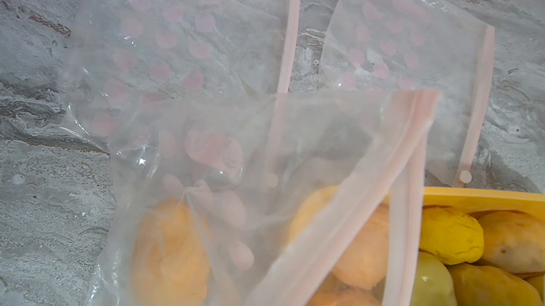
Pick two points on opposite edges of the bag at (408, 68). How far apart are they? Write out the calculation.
Physical span ≈ 23.9 cm
Endpoints: (330, 20), (484, 115)
Span in the image = √((484 - 330)² + (115 - 20)²) = 181 px
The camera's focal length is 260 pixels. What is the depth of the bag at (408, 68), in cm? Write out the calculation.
Depth = focal length · physical span / span in the image = 260 · 23.9 / 181 = 34.3 cm
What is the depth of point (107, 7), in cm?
29.9
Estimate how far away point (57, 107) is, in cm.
27.2
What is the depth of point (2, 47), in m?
0.273
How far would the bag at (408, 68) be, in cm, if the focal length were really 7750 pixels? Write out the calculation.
Depth = focal length · physical span / span in the image = 7750 · 23.9 / 181 = 1023.3 cm
